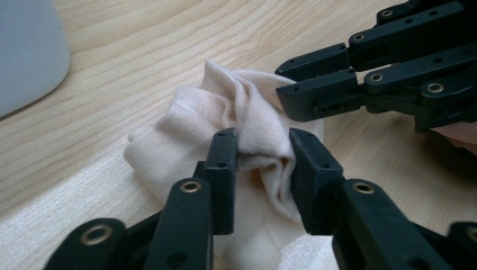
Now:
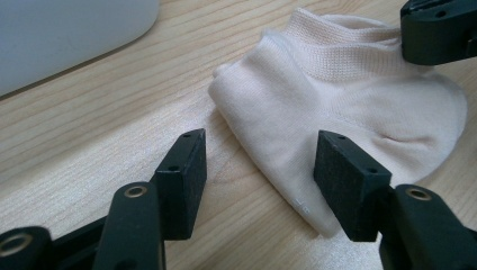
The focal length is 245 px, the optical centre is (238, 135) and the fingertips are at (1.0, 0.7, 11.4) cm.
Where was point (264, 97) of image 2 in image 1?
[180, 158]
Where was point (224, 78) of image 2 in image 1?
[139, 143]
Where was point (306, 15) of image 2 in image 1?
[220, 70]
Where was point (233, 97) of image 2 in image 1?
[149, 160]
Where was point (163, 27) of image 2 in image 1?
[77, 79]
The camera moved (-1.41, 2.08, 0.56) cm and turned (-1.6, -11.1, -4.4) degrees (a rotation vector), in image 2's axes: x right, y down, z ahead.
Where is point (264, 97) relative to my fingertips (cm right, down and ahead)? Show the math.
In image 1: (180, 158)
Lens distortion: small
Corrected for the turn = (180, 158) rotated by (1.6, 11.1, 4.4) degrees = (227, 148)
Parallax in y = 148 - 97 = 51 px
Pixels from centre = 148 - 135 = 13 px
Depth = (focal length × move down - pixels from centre × move ahead) / parallax = (245 × 2.08 - 13 × 0.56) / 51 = (509.6 - 7.28) / 51 = 502.32 / 51 = 9.8 cm
Right of the camera = (x - centre x) × depth / focal length = (264 - 238) × 9.8 / 245 = 1.0 cm
Down from the camera = (y - centre y) × depth / focal length = (97 - 135) × 9.8 / 245 = -1.5 cm
From the fingertips = (right, down, depth) - fingertips = (1.0, -1.5, 9.8) - (1.0, 0.7, 11.4) = (0.0, -2.2, -1.6) cm
Would closing now pinch that exact spot? no
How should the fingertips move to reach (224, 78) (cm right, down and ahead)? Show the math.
In image 1: (139, 143)
Lens distortion: small
Corrected for the turn = (139, 143) rotated by (1.6, 11.1, 4.4) degrees = (191, 130)
Parallax in y = 130 - 78 = 52 px
Pixels from centre = 130 - 135 = -5 px
Depth = (focal length × move down - pixels from centre × move ahead) / parallax = (245 × 2.08 - (-5) × 0.56) / 52 = (509.6 - (-2.8)) / 52 = 512.4 / 52 = 9.9 cm
Right of the camera = (x - centre x) × depth / focal length = (224 - 238) × 9.9 / 245 = -0.6 cm
Down from the camera = (y - centre y) × depth / focal length = (78 - 135) × 9.9 / 245 = -2.3 cm
From the fingertips = (right, down, depth) - fingertips = (-0.6, -2.3, 9.9) - (1.0, 0.7, 11.4) = (-1.6, -3.0, -1.5) cm
Would closing now pinch that exact spot? no
